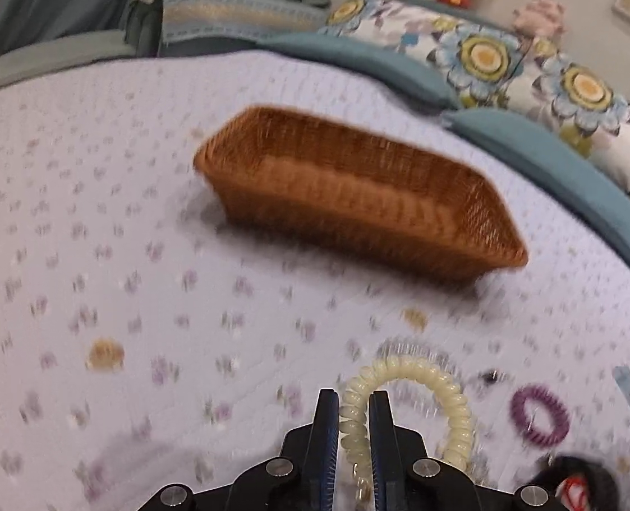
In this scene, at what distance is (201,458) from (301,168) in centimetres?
31.6

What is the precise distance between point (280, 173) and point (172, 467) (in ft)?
0.976

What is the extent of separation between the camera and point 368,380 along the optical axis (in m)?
0.124

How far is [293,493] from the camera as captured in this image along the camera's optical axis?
0.063 metres

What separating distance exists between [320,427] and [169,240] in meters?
0.204

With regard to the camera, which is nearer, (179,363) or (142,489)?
(142,489)

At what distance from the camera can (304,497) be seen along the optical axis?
61 mm

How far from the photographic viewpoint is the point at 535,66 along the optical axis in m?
0.783

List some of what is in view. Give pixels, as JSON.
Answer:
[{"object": "bed", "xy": [55, 262]}, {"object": "wicker basket", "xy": [363, 201]}, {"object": "clip", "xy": [629, 391]}, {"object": "cream spiral bracelet", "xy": [409, 403]}, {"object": "purple spiral bracelet", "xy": [541, 420]}]

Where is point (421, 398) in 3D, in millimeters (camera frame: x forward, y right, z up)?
(197, 66, -89)

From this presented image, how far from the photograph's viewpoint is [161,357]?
170 mm

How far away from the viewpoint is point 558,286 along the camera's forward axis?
0.365m

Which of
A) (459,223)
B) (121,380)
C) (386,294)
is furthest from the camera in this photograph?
(459,223)

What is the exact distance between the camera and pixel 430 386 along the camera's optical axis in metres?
0.130

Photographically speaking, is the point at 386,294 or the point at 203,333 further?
the point at 386,294

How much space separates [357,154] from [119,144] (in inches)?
11.12

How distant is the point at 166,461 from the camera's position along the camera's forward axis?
12.6 centimetres

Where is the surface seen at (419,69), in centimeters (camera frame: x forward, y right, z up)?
(79.3, 25.3, 50.3)
